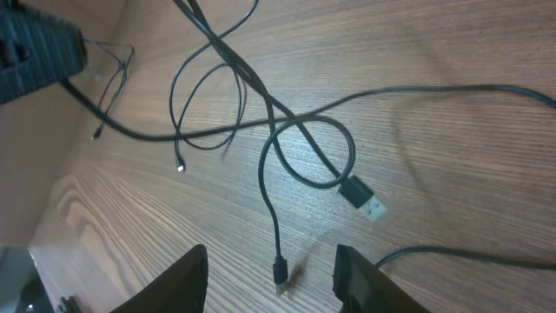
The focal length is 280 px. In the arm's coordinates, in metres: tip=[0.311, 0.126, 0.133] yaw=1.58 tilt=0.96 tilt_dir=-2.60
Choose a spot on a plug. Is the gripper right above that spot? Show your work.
Plug: at (281, 264)
Going straight down, the gripper lands at: (393, 260)
Error right in the picture ≈ -0.094 m
Error up in the picture ≈ -0.004 m
Picture right, in the arm's axes = (cos(yaw), sin(yaw)) = (cos(1.58), sin(1.58)) = (-0.009, 1.000)
Picture up, in the arm's axes = (-sin(yaw), cos(yaw)) = (-1.000, -0.009)
Move = error right · picture right + error up · picture up = -0.094 · (-0.009, 1.000) + (-0.004) · (-1.000, -0.009) = (0.005, -0.094) m
Target = tip + move = (0.311, 0.126) + (0.005, -0.094) = (0.316, 0.032) m
Length of the move = √(0.005² + (-0.094)²) = 0.094 m
Lined up (within 0.02 m)? 0.094 ≥ 0.02, so no
